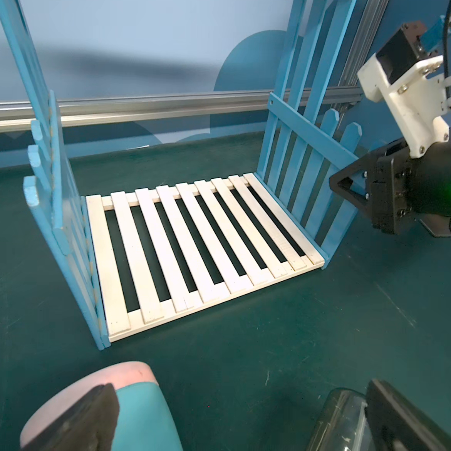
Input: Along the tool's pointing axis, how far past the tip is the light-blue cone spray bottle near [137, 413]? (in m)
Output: 0.035 meters
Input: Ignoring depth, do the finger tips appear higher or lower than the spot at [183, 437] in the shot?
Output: Higher
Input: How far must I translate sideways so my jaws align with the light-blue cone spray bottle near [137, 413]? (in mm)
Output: Left 64 millimeters
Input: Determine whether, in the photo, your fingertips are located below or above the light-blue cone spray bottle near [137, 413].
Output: Above
